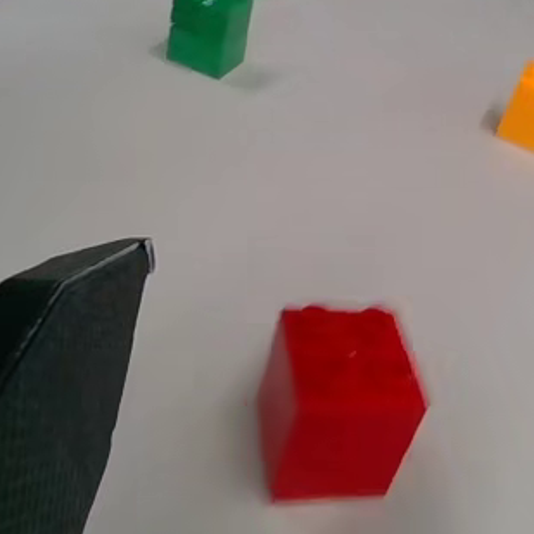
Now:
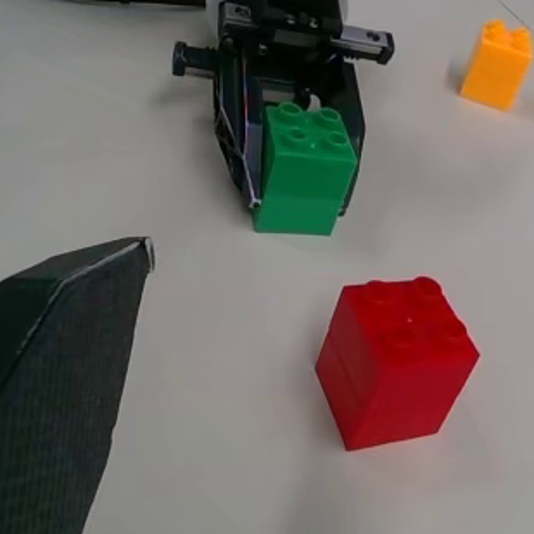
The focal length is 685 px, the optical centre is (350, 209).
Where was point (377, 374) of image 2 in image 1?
[298, 413]
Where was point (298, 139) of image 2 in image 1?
moved
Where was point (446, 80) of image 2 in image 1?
[483, 120]
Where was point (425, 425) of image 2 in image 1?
[369, 484]
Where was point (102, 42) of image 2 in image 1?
[122, 56]
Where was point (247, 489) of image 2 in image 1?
[138, 533]
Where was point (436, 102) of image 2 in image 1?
[466, 141]
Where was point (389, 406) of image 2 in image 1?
[317, 455]
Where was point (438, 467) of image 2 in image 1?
out of view
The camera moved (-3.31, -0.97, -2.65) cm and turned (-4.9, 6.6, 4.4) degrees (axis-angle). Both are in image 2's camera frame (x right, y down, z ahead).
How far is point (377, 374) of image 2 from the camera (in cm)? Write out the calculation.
Same point in image 1: (298, 413)
Lens distortion: small
With the camera's turn undone = (298, 413) rotated by (4.9, -6.6, -4.4) degrees = (233, 359)
Shift in x = 233 - 377 = -144 px
Pixels from centre = 233 - 350 = -117 px
Depth = (focal length * move right - pixels from centre * move ahead) / shift = (685 * (-3.31) - (-117) * (-2.65)) / (-144) = (-2267.35 - 310.05) / (-144) = -2577.4 / (-144) = 17.9 cm
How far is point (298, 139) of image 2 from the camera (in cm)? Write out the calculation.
Same point in image 1: it moved, so can't triangulate
Estimated depth ~ 25.1 cm
